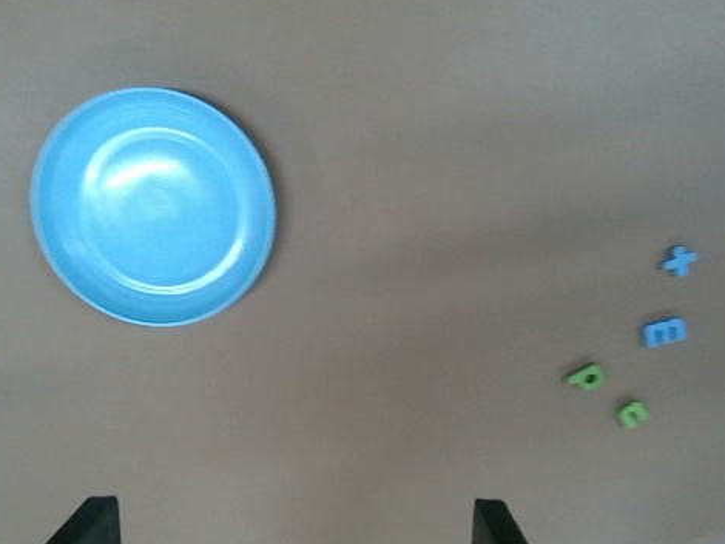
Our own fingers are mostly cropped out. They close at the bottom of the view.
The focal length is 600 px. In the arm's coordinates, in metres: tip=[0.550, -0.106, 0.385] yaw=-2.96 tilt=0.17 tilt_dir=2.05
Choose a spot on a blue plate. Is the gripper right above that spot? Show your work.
Blue plate: at (150, 204)
Going straight down, the gripper lands at: (298, 267)
Error right in the image ~ -0.126 m
Error up in the image ~ 0.061 m
Image right, in the arm's axes = (cos(yaw), sin(yaw)) = (cos(-2.96), sin(-2.96)) = (-0.984, -0.181)
Image up, in the arm's axes = (-sin(yaw), cos(yaw)) = (0.181, -0.984)
Move = error right * image right + error up * image up = -0.126 * (-0.984, -0.181) + 0.061 * (0.181, -0.984) = (0.135, -0.037) m
New position = tip + move = (0.550, -0.106) + (0.135, -0.037) = (0.685, -0.143) m
Length of the move = sqrt(0.135**2 + (-0.037)**2) = 0.140 m
Lined up (within 0.02 m)? 0.140 >= 0.02, so no
